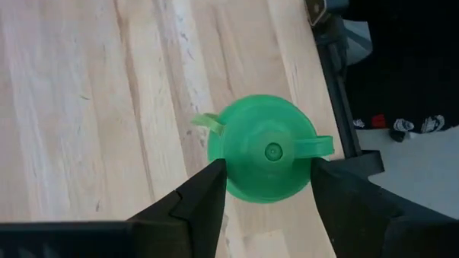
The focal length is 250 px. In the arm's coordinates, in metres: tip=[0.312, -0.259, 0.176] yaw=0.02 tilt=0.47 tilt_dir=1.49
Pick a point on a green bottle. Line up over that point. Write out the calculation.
Green bottle: at (262, 149)
Going straight down, the gripper lands at: (268, 166)
Gap right in the image ≈ -0.004 m
Gap up in the image ≈ 0.008 m
Image right, in the arm's axes = (cos(yaw), sin(yaw)) = (cos(0.02), sin(0.02)) = (1.000, 0.020)
Image up, in the arm's axes = (-sin(yaw), cos(yaw)) = (-0.020, 1.000)
Move = gap right × image right + gap up × image up = -0.004 × (1.000, 0.020) + 0.008 × (-0.020, 1.000) = (-0.004, 0.008) m
Goal = tip + move = (0.312, -0.259) + (-0.004, 0.008) = (0.308, -0.251) m
Length of the move = √((-0.004)² + 0.008²) = 0.009 m
Already lined up (within 0.02 m)? 0.009 < 0.02, so yes
